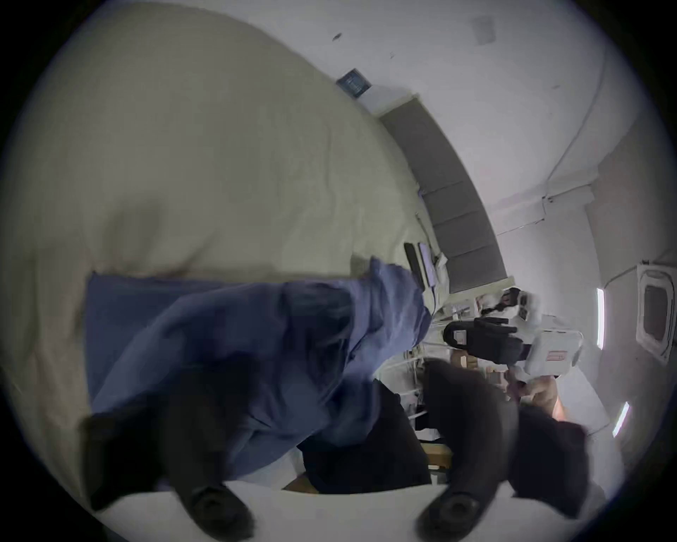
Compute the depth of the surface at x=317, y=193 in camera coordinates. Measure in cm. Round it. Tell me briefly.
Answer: Seen from the camera, the surface at x=317, y=193 lies at a depth of 27 centimetres.
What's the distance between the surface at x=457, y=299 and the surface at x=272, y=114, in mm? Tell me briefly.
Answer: Between the surface at x=457, y=299 and the surface at x=272, y=114, the distance is 954 millimetres.
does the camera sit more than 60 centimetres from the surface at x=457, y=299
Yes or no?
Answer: Yes
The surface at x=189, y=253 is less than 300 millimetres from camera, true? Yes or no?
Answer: Yes
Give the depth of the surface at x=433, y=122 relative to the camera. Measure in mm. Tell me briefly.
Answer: The surface at x=433, y=122 has a depth from the camera of 805 millimetres.
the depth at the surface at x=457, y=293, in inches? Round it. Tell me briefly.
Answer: Looking through the camera, the surface at x=457, y=293 is about 32 inches away.
